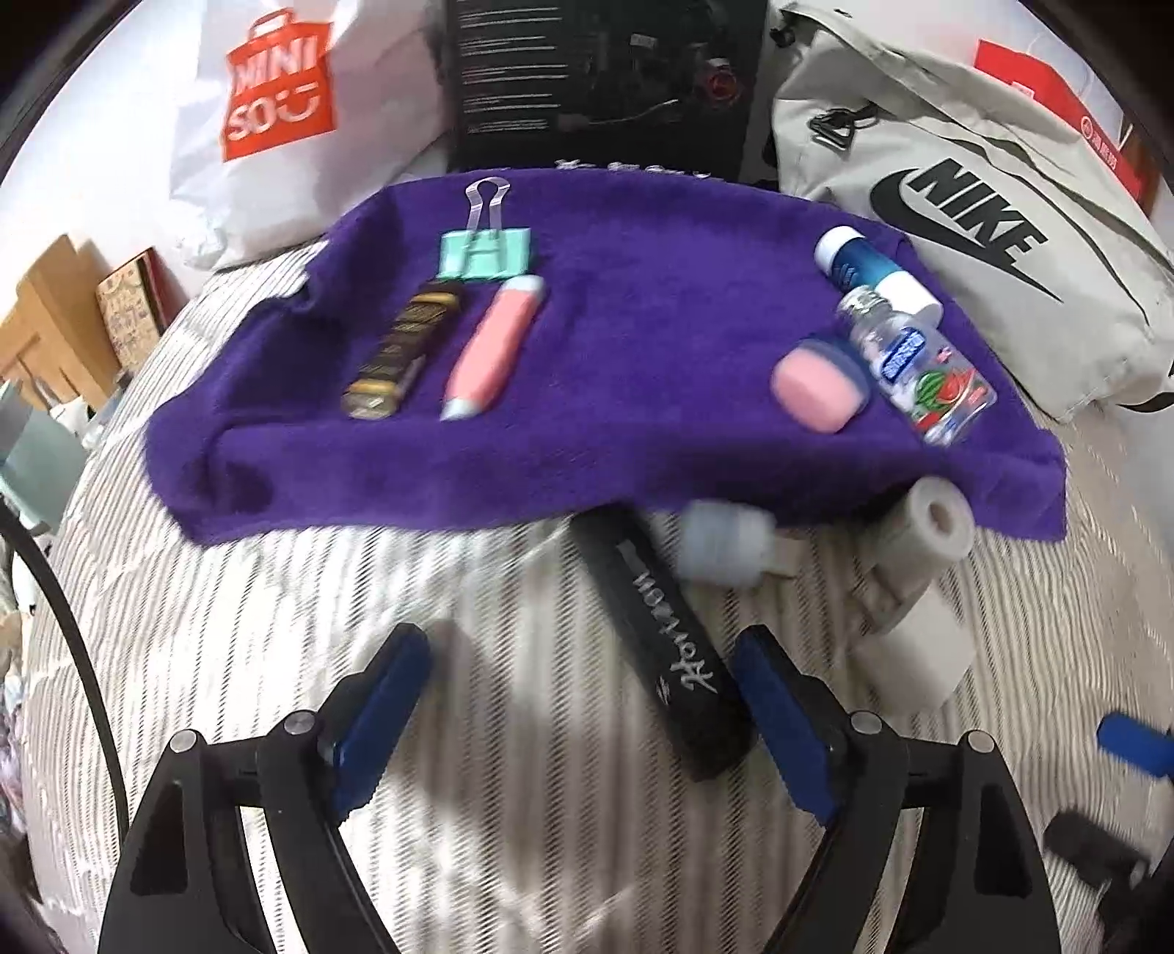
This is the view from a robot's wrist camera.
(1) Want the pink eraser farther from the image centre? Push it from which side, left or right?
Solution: left
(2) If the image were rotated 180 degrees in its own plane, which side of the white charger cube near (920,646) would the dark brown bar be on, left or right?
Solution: right
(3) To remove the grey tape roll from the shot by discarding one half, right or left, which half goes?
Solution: right
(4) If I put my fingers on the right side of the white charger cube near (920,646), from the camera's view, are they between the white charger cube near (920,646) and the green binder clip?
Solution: no
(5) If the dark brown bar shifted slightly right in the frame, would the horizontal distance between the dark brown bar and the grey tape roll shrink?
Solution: yes
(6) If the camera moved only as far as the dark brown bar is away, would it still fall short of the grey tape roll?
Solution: no
